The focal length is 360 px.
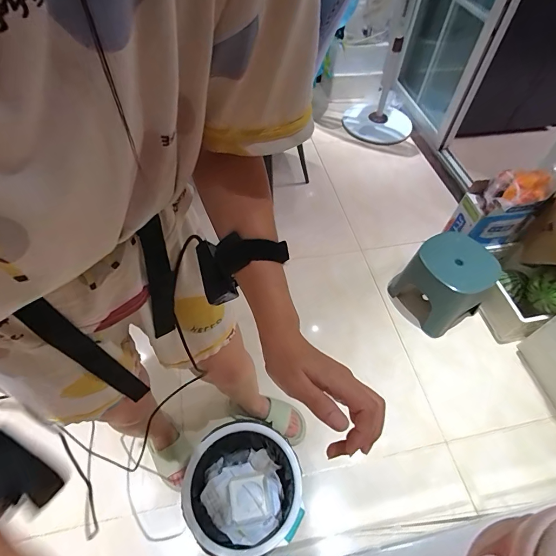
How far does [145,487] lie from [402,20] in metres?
2.251

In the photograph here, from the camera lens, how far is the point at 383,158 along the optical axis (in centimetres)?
196.0

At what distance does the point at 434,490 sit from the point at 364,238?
3.320 ft

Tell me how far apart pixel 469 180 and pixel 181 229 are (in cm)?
186.3

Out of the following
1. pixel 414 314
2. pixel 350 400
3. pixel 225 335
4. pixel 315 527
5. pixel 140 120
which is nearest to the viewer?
pixel 140 120

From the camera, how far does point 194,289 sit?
519 mm

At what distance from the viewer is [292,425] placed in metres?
1.127

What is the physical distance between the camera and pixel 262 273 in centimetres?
35.8

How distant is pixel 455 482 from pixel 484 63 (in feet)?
6.078

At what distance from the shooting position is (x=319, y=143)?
6.660 feet

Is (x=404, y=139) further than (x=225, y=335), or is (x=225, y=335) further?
(x=404, y=139)

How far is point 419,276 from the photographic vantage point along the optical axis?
4.201ft

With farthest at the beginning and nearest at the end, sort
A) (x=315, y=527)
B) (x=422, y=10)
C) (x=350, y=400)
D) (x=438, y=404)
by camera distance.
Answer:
(x=422, y=10), (x=438, y=404), (x=315, y=527), (x=350, y=400)

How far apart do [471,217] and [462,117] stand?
0.963m

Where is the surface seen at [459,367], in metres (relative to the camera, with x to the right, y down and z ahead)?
(0.656, 0.323, 1.302)

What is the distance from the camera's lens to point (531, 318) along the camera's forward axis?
125.6 centimetres

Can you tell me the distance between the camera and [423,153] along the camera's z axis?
2070 mm

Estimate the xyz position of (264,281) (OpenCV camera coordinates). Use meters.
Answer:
(-0.013, 0.003, 0.358)

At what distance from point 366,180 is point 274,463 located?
1468 millimetres

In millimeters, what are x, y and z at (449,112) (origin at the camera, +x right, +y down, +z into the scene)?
(956, -926, 2018)

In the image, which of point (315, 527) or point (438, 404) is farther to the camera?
point (438, 404)

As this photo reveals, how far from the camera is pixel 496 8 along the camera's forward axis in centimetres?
159.4

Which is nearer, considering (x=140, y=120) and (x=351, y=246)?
(x=140, y=120)
